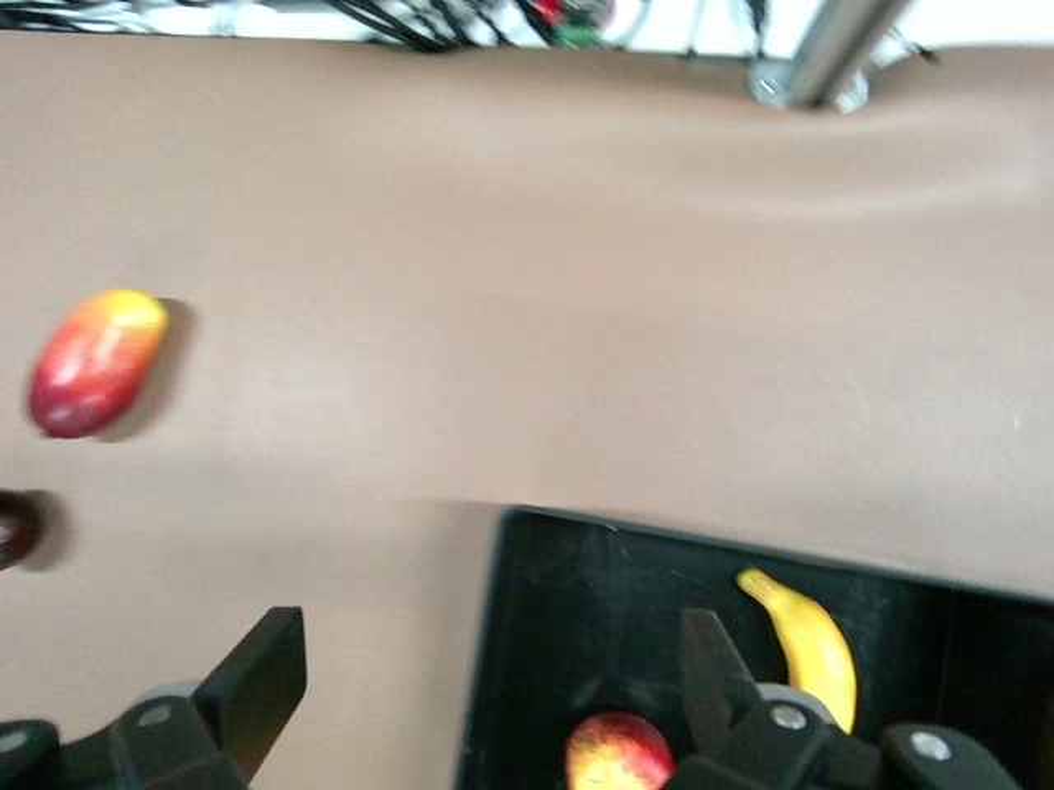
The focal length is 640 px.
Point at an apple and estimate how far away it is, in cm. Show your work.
Pixel: (618, 754)
Opposite edges: (565, 750), (669, 750)
Apparent span = 669 - 565 = 104 px
Real span ≈ 6.4 cm
Depth = focal length · real span / apparent span = 640 · 6.4 / 104 = 39.4 cm
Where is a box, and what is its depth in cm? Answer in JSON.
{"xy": [560, 626], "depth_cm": 44.9}
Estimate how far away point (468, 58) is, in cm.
48.9
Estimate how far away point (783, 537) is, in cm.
44.5
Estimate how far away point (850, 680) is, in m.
0.399
